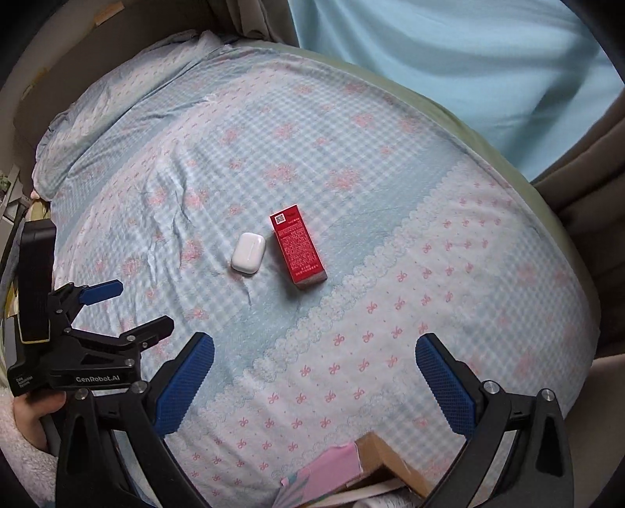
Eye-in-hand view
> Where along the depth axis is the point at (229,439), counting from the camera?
10.6in.
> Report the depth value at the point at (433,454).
9.3in.
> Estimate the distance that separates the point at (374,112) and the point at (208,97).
17.3in.
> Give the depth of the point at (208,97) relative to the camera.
19.0in.
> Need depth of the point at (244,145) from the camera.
16.1in.
